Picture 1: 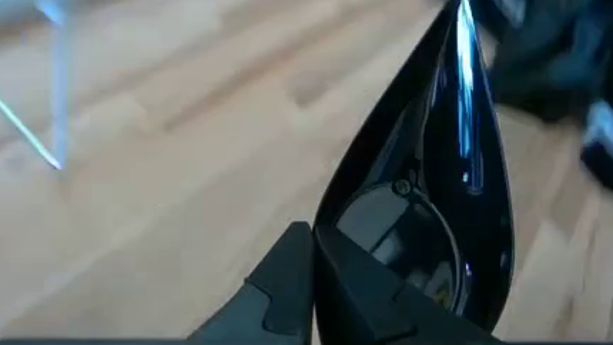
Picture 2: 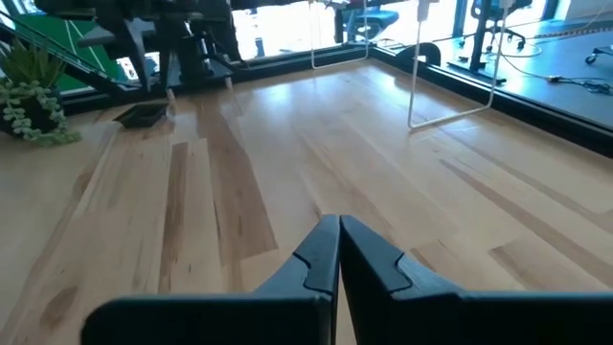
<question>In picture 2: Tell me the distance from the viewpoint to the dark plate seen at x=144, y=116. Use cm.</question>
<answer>It's roughly 47.7 centimeters from the lens.</answer>
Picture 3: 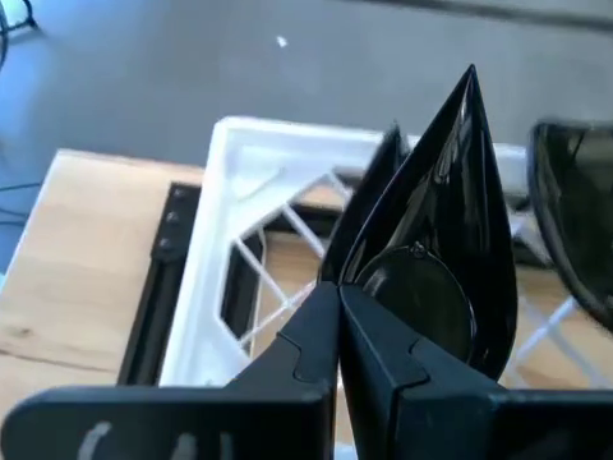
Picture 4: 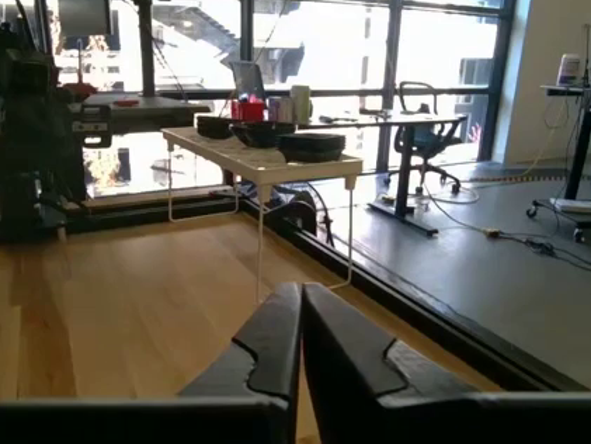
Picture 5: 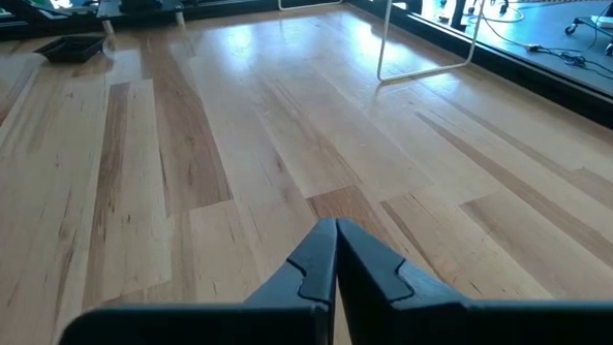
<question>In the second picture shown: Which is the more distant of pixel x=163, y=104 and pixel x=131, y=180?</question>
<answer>My answer is pixel x=163, y=104.</answer>
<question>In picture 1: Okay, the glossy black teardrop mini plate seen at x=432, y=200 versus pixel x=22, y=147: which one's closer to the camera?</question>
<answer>Pretty sure it's the glossy black teardrop mini plate seen at x=432, y=200.</answer>
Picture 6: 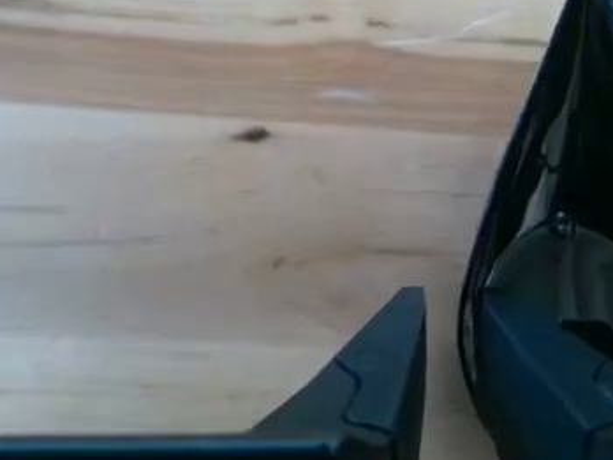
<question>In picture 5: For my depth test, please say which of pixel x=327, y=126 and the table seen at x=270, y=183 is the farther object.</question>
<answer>Pixel x=327, y=126 is more distant.</answer>
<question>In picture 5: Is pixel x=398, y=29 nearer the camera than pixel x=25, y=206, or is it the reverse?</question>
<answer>Pretty sure it's pixel x=25, y=206.</answer>
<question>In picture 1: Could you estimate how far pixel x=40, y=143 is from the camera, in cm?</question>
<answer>I'd say 26.8 centimeters.</answer>
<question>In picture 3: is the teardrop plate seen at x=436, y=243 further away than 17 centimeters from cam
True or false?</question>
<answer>false</answer>
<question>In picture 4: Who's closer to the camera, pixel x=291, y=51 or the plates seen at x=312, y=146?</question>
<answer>That's the plates seen at x=312, y=146.</answer>
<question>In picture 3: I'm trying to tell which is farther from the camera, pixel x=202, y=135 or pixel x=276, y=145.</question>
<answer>It would be pixel x=202, y=135.</answer>
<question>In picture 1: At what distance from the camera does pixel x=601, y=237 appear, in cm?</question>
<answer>Pixel x=601, y=237 sits about 48.4 centimeters away.</answer>
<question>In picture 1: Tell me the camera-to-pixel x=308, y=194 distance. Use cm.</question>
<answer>Its depth is about 34.2 centimeters.</answer>
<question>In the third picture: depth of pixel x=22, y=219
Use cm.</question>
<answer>Somewhere near 110.5 centimeters.</answer>
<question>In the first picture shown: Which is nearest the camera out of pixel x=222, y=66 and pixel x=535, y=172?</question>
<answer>It looks like pixel x=222, y=66 is nearer.</answer>
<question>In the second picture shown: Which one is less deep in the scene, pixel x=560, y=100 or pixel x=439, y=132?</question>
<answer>Pixel x=439, y=132, I think.</answer>
